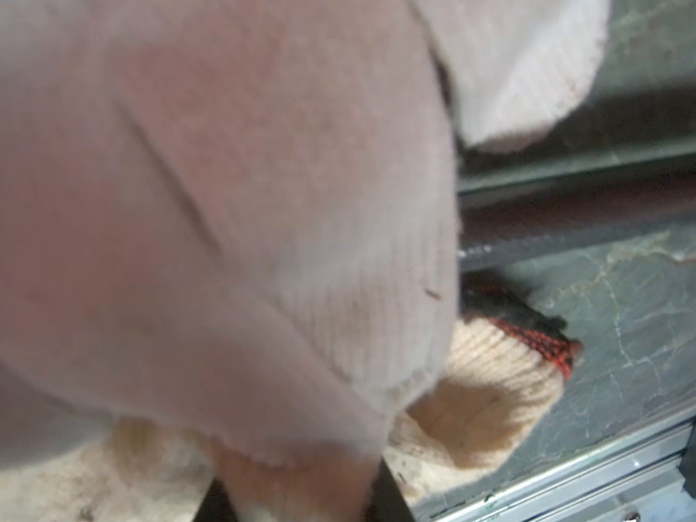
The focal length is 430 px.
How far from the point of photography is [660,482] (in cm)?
24.3

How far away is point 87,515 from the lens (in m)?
0.10

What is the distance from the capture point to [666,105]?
9.7cm

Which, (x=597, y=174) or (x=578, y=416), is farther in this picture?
(x=578, y=416)

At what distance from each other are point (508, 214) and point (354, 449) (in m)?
0.04

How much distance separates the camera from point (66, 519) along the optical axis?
95 mm

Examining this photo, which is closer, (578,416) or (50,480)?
(50,480)

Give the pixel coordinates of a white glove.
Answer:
(157, 131)

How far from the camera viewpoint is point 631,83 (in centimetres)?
9.1

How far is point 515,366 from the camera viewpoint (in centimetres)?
11.0

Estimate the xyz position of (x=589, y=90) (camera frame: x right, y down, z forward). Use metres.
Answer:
(0.047, -0.032, 0.088)

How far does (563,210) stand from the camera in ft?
0.26

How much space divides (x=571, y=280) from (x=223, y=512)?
0.328 ft

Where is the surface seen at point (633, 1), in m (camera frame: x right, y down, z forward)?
(0.050, -0.044, 0.079)

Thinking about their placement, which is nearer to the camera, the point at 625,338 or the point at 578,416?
the point at 625,338

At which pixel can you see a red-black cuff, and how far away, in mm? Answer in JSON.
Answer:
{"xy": [524, 322], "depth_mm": 109}

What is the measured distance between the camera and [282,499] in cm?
7.3

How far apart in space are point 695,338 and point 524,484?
0.279ft

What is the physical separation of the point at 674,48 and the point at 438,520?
17.9 centimetres
